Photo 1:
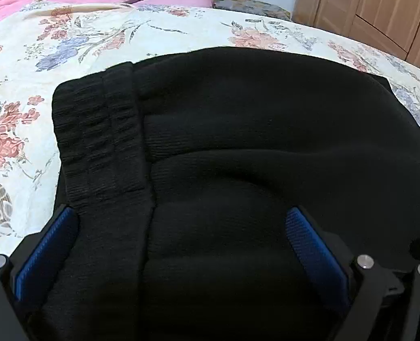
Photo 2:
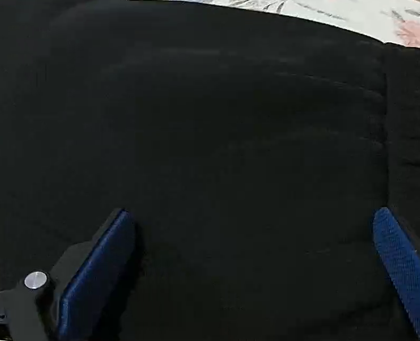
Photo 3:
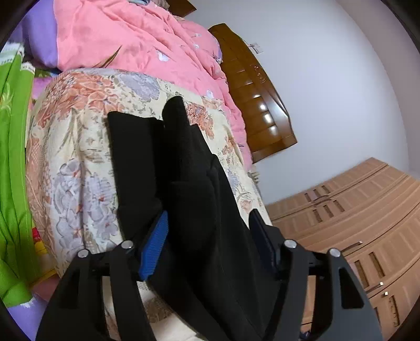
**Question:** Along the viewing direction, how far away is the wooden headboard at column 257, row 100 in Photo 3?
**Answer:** around 155.8 cm

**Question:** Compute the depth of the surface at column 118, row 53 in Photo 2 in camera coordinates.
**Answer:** around 20.2 cm

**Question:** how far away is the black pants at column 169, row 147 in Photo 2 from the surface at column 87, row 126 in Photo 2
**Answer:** around 4.8 cm

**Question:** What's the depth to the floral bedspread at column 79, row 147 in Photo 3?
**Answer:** around 7.2 cm

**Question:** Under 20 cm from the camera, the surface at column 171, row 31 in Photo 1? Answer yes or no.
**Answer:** no

